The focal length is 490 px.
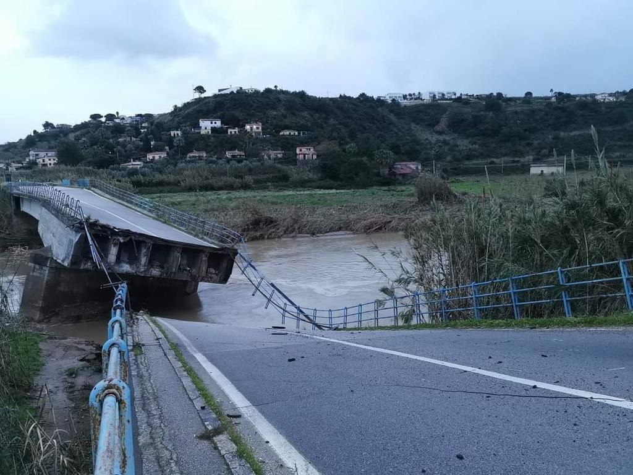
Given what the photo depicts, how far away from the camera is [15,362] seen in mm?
7422

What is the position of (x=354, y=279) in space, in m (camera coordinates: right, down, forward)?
(2.05, 2.25, 26.52)

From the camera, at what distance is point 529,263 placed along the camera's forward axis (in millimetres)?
10969

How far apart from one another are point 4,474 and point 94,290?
1819 cm

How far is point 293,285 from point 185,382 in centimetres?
1976

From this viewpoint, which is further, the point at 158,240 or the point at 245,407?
the point at 158,240

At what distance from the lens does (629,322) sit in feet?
24.4

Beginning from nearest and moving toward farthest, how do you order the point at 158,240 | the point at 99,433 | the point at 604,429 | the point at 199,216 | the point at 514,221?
1. the point at 99,433
2. the point at 604,429
3. the point at 514,221
4. the point at 158,240
5. the point at 199,216

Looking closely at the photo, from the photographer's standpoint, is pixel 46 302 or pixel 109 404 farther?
pixel 46 302

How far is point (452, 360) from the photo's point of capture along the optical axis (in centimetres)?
683

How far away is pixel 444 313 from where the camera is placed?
39.9 feet

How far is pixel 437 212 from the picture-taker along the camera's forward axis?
14.2 metres

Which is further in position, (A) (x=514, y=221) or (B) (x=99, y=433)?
(A) (x=514, y=221)

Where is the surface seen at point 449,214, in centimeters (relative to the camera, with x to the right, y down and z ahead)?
(383, -67, 1412)

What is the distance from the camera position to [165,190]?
75938mm

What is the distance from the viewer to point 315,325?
17672mm

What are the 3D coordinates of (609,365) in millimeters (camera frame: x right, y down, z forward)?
(3419, 1498, 5734)

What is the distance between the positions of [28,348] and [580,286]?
11.0m

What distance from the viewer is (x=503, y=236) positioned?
472 inches

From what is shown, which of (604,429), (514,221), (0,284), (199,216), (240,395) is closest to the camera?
(604,429)

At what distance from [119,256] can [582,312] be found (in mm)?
16140

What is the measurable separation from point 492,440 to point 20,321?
10361mm

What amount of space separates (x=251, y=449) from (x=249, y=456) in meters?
0.14
